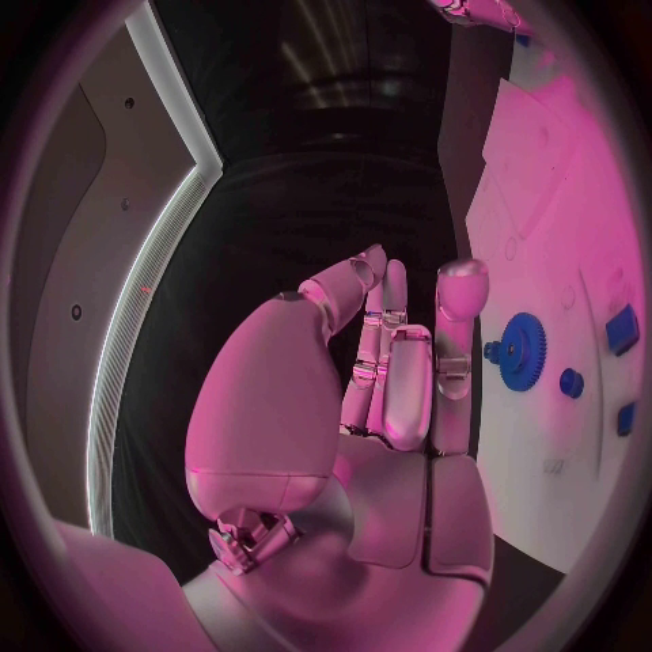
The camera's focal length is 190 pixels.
Query: Looking at this photo, what's the depth of pixel [238, 173]?
Result: 1155 mm
Query: I need to know: is pixel [254, 264] over 500 mm from the camera? Write 1 for yes and 0 for no.
Result: 1
Query: Compare pixel [472, 249] with pixel [193, 275]: which one is closer to the camera?
Result: pixel [472, 249]
Query: please estimate depth for pixel [258, 132]
Result: 1029 mm
Query: I'd like to know the distance between pixel [254, 264] and pixel [258, 132].
Result: 978 mm
Query: Camera distance of pixel [290, 219]?
Result: 839 mm
